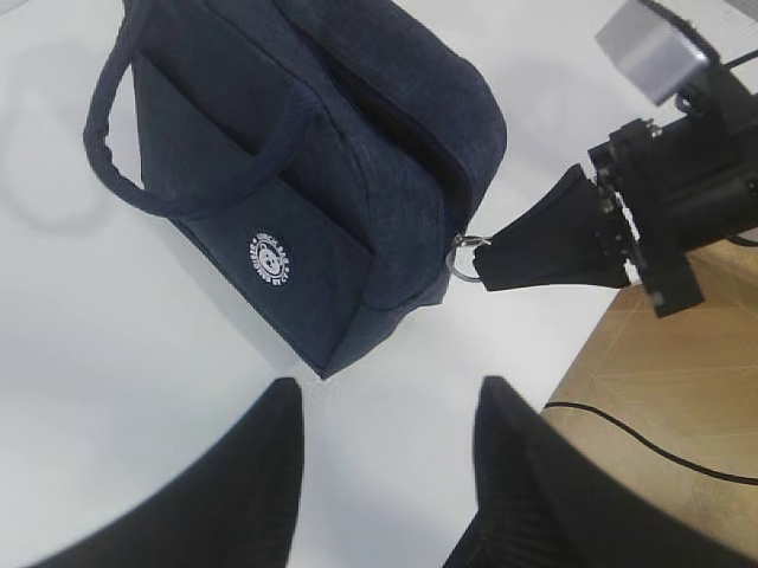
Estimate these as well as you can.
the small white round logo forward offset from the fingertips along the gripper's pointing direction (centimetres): 19.0
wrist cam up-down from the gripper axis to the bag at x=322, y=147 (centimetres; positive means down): -3.5
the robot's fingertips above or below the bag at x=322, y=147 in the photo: below
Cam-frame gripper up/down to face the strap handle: up
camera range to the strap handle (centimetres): 23.2
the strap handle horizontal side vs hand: left
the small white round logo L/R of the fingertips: left
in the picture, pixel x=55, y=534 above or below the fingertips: below
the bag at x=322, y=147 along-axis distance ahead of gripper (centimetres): 14.0
